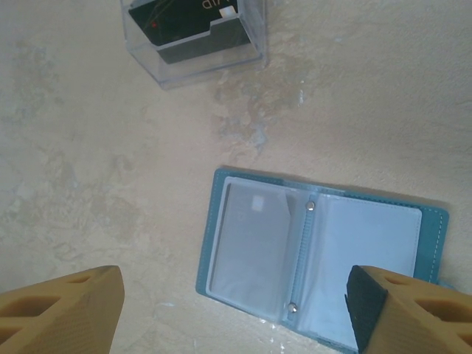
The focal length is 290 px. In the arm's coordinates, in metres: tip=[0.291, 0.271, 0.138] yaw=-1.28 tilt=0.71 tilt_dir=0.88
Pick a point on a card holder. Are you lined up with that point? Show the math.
Card holder: pixel (284, 241)
Going straight down, the gripper lands at: (311, 241)
Offset right in the image ≈ -0.019 m
Offset up in the image ≈ -0.001 m
Image right, in the arm's axes = (cos(yaw), sin(yaw)) = (cos(-1.28), sin(-1.28)) = (0.287, -0.958)
Image up, in the arm's axes = (-sin(yaw), cos(yaw)) = (0.958, 0.287)
Move = offset right · image right + offset up · image up = -0.019 · (0.287, -0.958) + (-0.001) · (0.958, 0.287) = (-0.006, 0.018) m
Goal = tip + move = (0.291, 0.271) + (-0.006, 0.018) = (0.285, 0.289) m
Distance to move = √((-0.006)² + 0.018²) = 0.019 m
Lined up (within 0.02 m)? 0.019 < 0.02, so yes
